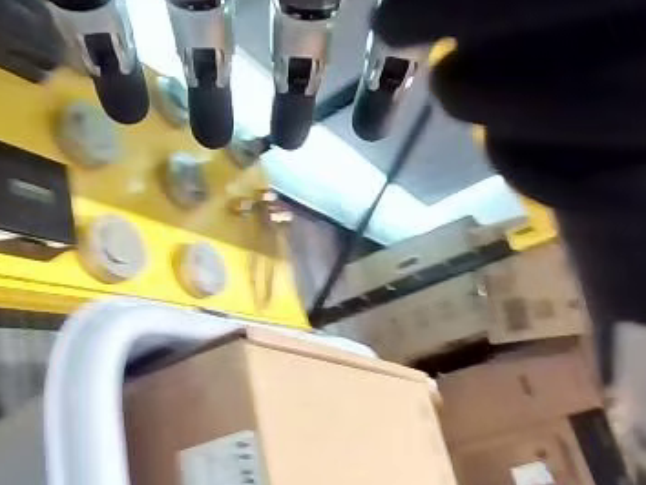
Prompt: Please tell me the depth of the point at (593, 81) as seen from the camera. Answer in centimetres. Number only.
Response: 7.0

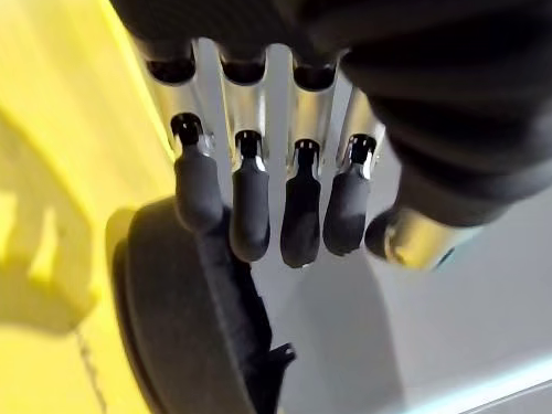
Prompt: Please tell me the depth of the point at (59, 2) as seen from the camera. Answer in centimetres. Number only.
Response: 21.8

